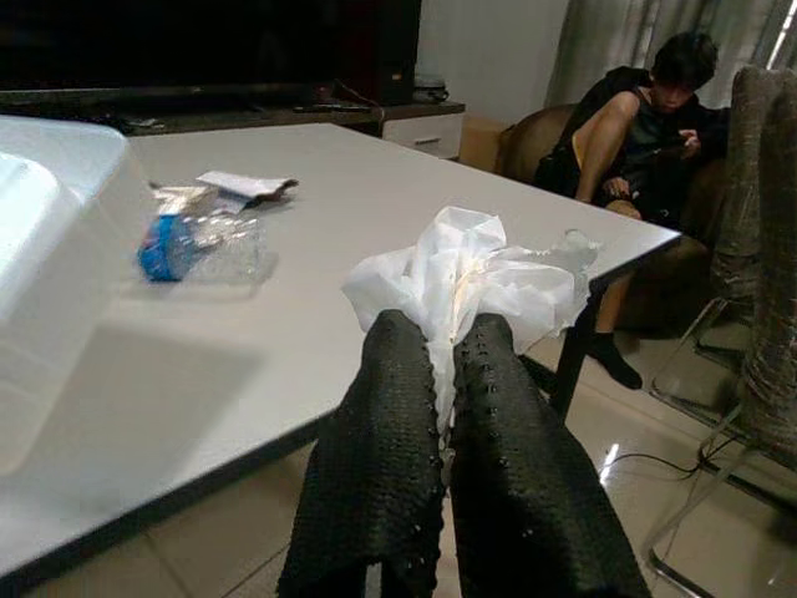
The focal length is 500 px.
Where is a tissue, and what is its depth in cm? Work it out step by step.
Position in the image: (467, 267)
Edges: (431, 222), (527, 349)
Apparent size = sqrt((527 - 431)^2 + (349 - 222)^2) = 159 px
Physical size: about 3.2 cm
Depth = focal length * physical size / apparent size = 500 * 3.2 / 159 = 10.1 cm
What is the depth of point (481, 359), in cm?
7.8
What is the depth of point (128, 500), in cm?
21.9
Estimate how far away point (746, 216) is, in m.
1.178
